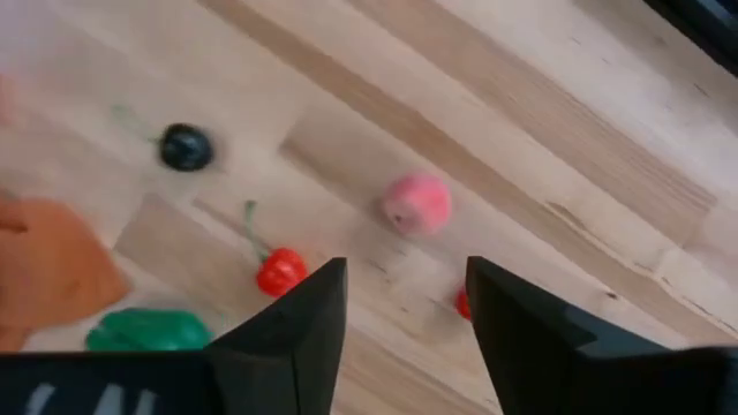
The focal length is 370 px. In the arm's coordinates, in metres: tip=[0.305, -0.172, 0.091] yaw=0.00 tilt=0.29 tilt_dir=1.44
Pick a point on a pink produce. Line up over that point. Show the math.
Pink produce: at (416, 202)
Spot straight below the gripper: (388, 228)
Error right in the picture ≈ 0.015 m
Error up in the picture ≈ 0.015 m
Picture right, in the arm's axes = (cos(yaw), sin(yaw)) = (cos(0.00), sin(0.00)) = (1.000, 0.000)
Picture up, in the arm's axes = (-sin(yaw), cos(yaw)) = (0.000, 1.000)
Move = error right × picture right + error up × picture up = 0.015 × (1.000, 0.000) + 0.015 × (0.000, 1.000) = (0.015, 0.015) m
Goal = tip + move = (0.305, -0.172) + (0.015, 0.015) = (0.320, -0.157) m
Distance to move = √(0.015² + 0.015²) = 0.021 m
Already lined up (within 0.02 m)? 0.021 ≥ 0.02, so no
